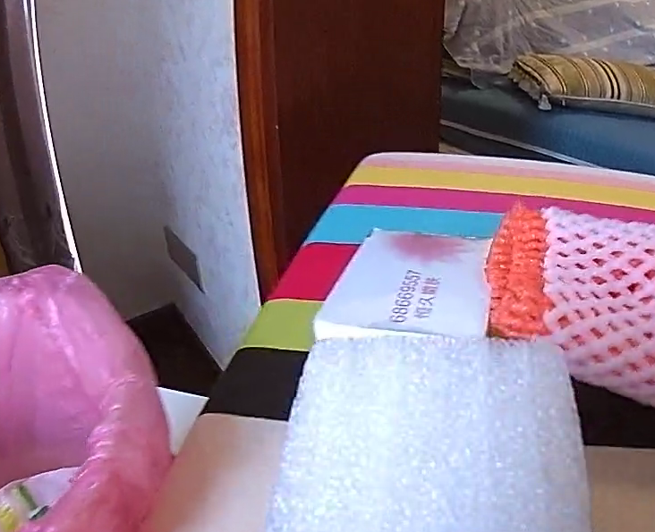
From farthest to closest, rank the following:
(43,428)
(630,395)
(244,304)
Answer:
(244,304)
(43,428)
(630,395)

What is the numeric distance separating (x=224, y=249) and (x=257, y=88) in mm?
394

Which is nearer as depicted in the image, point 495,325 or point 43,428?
point 495,325

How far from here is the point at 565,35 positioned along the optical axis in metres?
1.619

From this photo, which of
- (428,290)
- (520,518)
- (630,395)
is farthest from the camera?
(428,290)

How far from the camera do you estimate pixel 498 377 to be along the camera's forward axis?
3.97 inches

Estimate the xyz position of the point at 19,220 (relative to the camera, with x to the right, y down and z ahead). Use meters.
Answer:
(-0.889, -0.167, 1.411)

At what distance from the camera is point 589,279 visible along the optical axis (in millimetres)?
197

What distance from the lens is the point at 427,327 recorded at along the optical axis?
0.663 feet

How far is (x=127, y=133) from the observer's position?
1345 millimetres

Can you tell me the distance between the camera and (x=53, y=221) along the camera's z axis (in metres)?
1.461

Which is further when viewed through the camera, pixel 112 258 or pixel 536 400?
pixel 112 258

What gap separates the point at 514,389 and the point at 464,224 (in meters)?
0.274

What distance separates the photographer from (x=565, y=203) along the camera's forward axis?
1.285 feet

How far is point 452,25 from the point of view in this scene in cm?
159.4

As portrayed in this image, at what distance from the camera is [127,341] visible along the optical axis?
21.6 cm

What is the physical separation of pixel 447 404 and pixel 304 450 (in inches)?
1.08

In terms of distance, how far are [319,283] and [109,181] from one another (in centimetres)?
123.8

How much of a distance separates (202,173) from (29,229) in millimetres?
816

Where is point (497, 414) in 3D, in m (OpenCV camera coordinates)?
(0.031, 0.027, 0.094)

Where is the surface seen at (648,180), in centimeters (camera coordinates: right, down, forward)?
(28.3, -8.9, 43.7)

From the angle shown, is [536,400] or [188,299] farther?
[188,299]

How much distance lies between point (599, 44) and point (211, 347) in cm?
159.6
